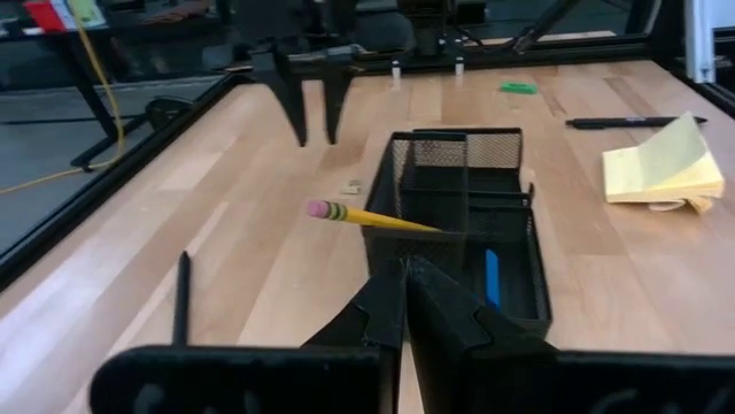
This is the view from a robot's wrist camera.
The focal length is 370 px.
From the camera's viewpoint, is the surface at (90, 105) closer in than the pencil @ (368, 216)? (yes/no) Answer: No
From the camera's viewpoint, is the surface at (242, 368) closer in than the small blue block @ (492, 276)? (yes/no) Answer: Yes
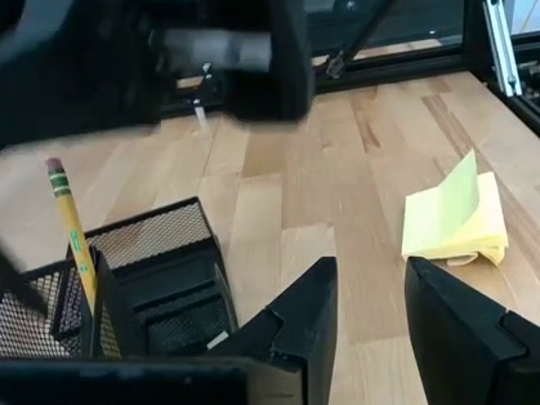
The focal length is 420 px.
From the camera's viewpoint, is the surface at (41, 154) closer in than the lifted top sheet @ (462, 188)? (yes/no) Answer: No
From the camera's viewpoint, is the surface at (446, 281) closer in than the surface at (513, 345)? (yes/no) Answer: No
